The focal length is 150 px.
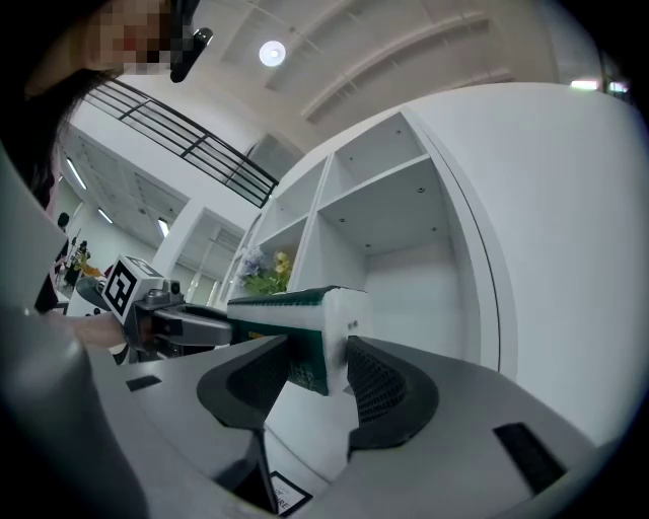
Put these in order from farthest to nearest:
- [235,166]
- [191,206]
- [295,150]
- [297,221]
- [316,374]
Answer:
[295,150]
[235,166]
[191,206]
[297,221]
[316,374]

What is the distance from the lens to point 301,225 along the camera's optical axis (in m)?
0.427

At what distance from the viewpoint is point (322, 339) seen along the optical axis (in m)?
0.094

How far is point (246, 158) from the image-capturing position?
8.014 ft

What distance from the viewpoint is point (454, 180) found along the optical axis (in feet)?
0.473

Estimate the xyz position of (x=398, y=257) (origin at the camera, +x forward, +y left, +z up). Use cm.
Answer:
(41.7, -21.5, 0.0)

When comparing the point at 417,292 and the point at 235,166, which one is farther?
the point at 235,166

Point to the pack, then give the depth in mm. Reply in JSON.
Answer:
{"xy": [295, 303], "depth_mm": 106}

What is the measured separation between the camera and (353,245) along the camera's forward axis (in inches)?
17.55

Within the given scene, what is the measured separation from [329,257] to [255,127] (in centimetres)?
421.9

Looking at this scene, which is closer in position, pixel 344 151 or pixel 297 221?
pixel 297 221

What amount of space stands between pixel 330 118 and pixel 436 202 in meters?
3.756

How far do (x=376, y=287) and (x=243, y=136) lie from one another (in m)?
3.975

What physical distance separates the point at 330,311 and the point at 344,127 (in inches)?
153.48

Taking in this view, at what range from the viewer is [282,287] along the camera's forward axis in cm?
50.9

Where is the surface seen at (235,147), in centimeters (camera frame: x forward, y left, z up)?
(243.8, 177.1, 223.2)

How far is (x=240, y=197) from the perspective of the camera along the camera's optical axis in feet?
6.873

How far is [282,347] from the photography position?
0.309 ft
